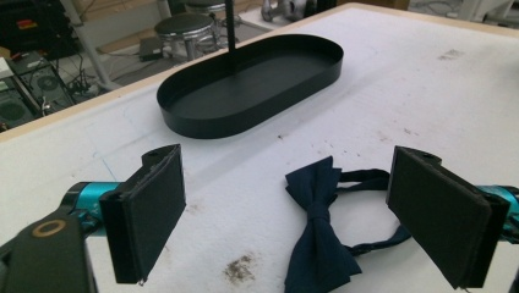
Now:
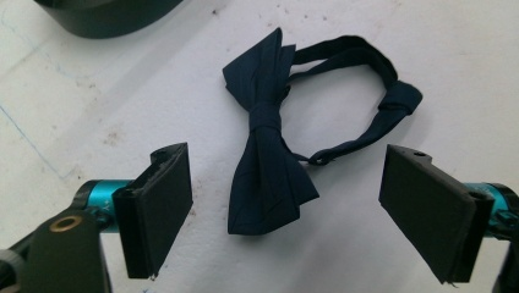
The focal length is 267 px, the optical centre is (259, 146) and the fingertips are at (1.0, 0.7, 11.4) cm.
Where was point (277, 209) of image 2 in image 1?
[331, 276]
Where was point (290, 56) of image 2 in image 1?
[338, 175]
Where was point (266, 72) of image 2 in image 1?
[321, 182]
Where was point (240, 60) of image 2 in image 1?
[300, 171]
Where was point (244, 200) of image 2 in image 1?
[300, 271]
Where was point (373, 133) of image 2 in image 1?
[398, 238]
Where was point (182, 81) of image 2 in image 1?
[253, 178]
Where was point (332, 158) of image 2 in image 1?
[369, 249]
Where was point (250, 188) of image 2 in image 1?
[306, 262]
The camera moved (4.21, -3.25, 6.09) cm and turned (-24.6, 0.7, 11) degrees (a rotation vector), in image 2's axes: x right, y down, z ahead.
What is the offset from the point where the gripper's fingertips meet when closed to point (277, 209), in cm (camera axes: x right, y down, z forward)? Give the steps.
Match in image 1: (331, 276)
Lens distortion: small
With the camera's turn undone = (331, 276) rotated by (24.6, -0.7, -11) degrees = (332, 139)
Shift in y = 139 - 209 = -70 px
Pixels from centre = 139 - 146 = -7 px
Depth = (focal length * move down - pixels from centre * move ahead) / shift = (267 * (-3.25) - (-7) * 6.09) / (-70) = (-867.75 - (-42.63)) / (-70) = -825.12 / (-70) = 11.8 cm
Right of the camera = (x - centre x) * depth / focal length = (277 - 259) * 11.8 / 267 = 0.8 cm
Down from the camera = (y - centre y) * depth / focal length = (209 - 146) * 11.8 / 267 = 2.8 cm
Offset = (right, down, depth) - fingertips = (0.8, 2.8, 11.8) - (1.0, 0.7, 11.4) = (-0.2, 2.1, 0.4) cm
Between the fingers? no
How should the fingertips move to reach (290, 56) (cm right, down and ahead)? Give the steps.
Match in image 1: (338, 175)
Lens distortion: small
With the camera's turn undone = (338, 175) rotated by (24.6, -0.7, -11) degrees = (332, 41)
Shift in x = 332 - 290 = 42 px
Pixels from centre = 332 - 259 = 73 px
Depth = (focal length * move right - pixels from centre * move ahead) / shift = (267 * 4.21 - 73 * 6.09) / 42 = (1124.07 - 444.57) / 42 = 679.5 / 42 = 16.2 cm
Right of the camera = (x - centre x) * depth / focal length = (290 - 259) * 16.2 / 267 = 1.9 cm
Down from the camera = (y - centre y) * depth / focal length = (56 - 146) * 16.2 / 267 = -5.5 cm
Offset = (right, down, depth) - fingertips = (1.9, -5.5, 16.2) - (1.0, 0.7, 11.4) = (0.9, -6.2, 4.8) cm
Between the fingers? no
